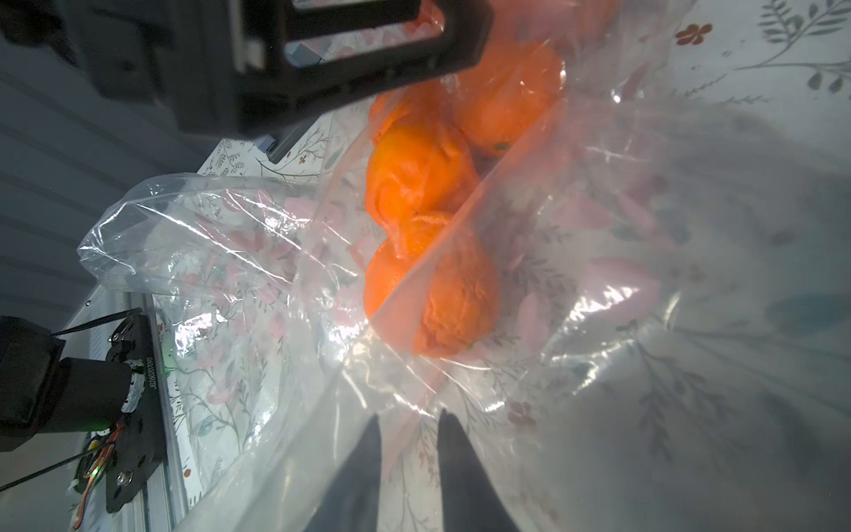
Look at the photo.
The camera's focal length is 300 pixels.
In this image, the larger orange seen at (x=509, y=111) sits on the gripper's right.
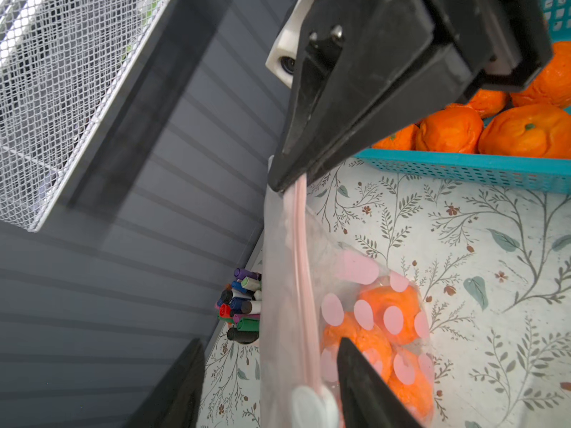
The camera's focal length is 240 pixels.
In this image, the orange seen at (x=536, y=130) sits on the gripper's right.
